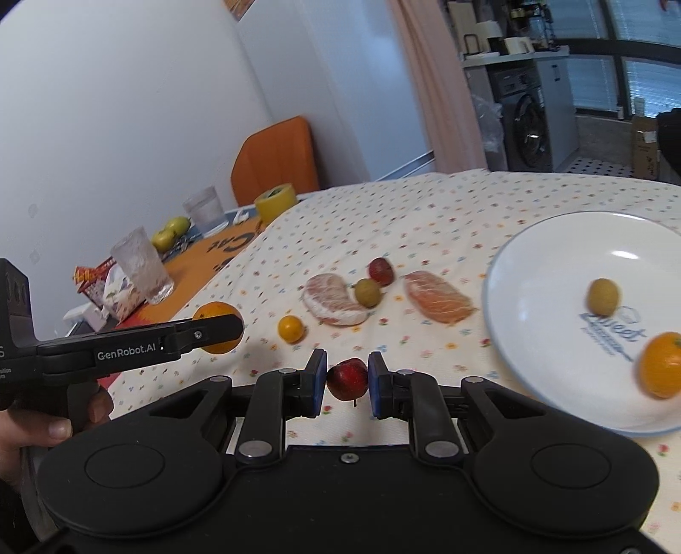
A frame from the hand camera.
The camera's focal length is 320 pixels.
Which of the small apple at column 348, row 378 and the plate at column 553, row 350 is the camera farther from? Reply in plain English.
My answer is the plate.
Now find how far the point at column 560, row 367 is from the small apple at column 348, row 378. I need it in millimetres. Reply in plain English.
141mm or so.
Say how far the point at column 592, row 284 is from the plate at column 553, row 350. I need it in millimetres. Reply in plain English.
That's roughly 60mm.
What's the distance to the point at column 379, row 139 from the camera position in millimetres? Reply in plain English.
Roughly 1006mm.
